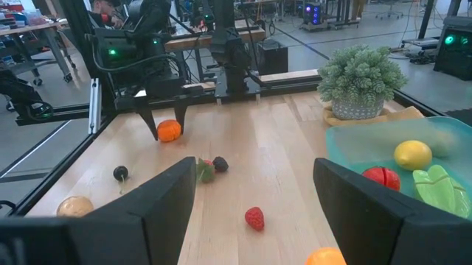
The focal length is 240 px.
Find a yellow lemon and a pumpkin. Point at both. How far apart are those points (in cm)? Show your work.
Yellow lemon: at (411, 154), depth ~ 33.3 cm
Pumpkin: at (169, 130), depth ~ 50.2 cm
Difference in the image plane ~ 39.1 cm
Depth difference = 50.2 - 33.3 = 16.9 cm
Distance = sqrt(difference in the image plane**2 + depth difference**2) = sqrt(39.1**2 + 16.9**2) = 42.6 cm
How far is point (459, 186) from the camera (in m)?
0.27
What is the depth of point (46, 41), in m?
3.78
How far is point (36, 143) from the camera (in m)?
2.41
